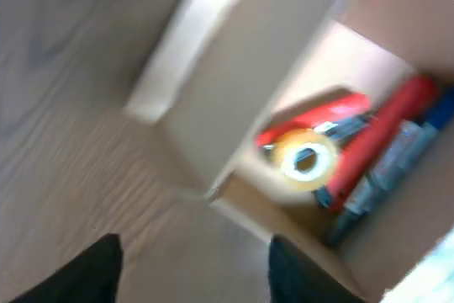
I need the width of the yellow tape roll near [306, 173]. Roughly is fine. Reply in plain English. Best guess: 0.06 metres.
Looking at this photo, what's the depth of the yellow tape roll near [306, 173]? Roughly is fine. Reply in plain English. The yellow tape roll near [306, 173] sits about 0.26 metres away.
